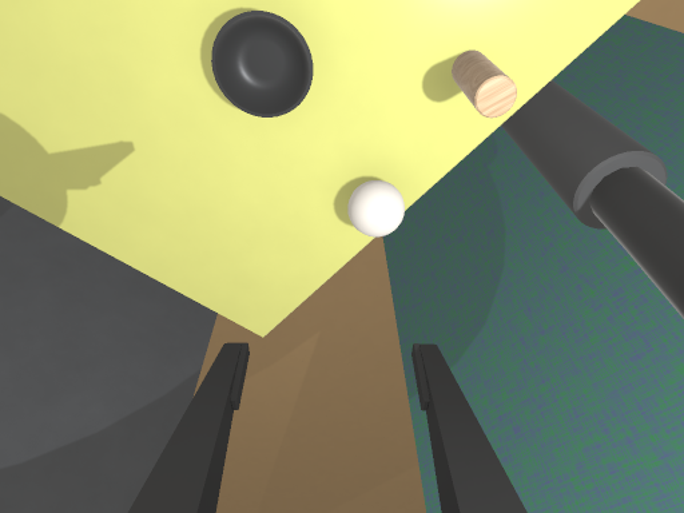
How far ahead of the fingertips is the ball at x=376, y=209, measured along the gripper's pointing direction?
~26.9 cm
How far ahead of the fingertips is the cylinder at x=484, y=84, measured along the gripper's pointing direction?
~24.1 cm
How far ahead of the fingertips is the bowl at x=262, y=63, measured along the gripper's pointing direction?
~31.8 cm
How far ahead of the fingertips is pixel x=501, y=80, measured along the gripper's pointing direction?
~24.1 cm
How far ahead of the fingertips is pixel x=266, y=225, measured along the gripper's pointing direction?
~32.1 cm
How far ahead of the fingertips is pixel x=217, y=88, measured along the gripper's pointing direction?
~32.2 cm
